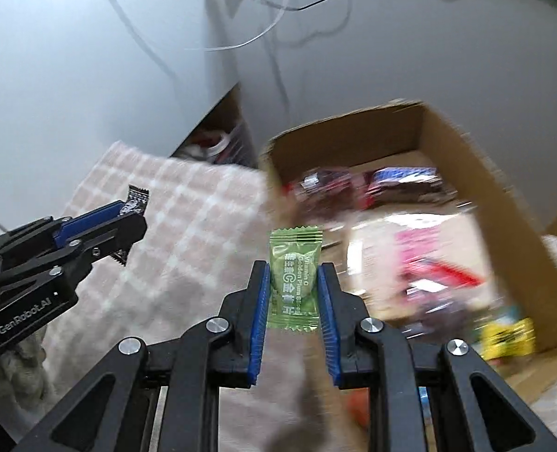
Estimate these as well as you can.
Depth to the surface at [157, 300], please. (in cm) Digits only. 24.3
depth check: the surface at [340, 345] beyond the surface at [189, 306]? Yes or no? no
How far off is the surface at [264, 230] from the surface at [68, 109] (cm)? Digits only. 36.1
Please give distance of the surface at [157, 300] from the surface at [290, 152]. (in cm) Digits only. 18.2
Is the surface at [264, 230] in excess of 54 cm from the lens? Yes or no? no
